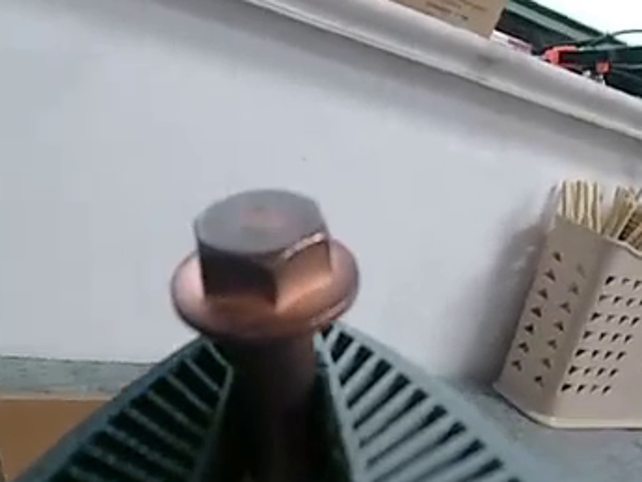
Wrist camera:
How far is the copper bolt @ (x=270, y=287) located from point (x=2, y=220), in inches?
16 in.
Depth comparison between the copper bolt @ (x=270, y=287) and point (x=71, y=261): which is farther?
Point (x=71, y=261).
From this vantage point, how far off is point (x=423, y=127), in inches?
23 in.
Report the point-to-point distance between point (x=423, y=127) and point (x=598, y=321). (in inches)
9 in.
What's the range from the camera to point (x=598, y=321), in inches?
26 in.
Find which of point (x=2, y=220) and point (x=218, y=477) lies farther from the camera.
Point (x=2, y=220).
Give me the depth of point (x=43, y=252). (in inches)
19 in.
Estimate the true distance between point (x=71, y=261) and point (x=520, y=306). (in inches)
15 in.
